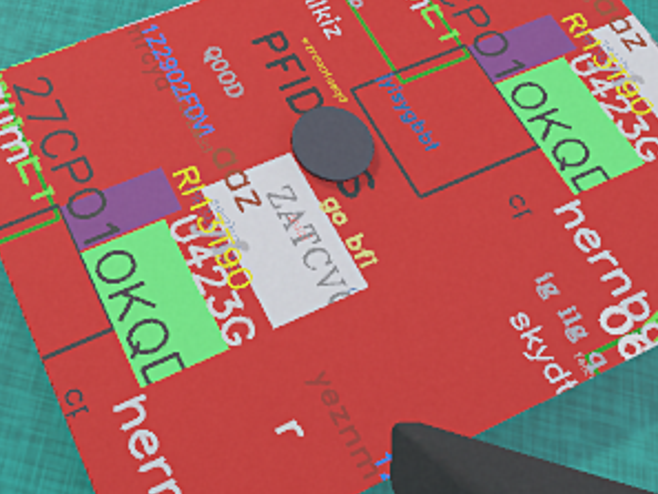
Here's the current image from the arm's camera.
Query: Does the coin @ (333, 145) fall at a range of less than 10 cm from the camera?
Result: nope
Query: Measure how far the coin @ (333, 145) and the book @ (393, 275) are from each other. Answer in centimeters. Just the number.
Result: 4.1
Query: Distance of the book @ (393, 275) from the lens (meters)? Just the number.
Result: 0.249
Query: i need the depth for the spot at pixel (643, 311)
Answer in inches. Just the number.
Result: 10.5
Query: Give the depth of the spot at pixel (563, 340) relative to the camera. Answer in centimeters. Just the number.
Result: 25.7
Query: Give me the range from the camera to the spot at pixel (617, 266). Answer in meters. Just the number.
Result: 0.270
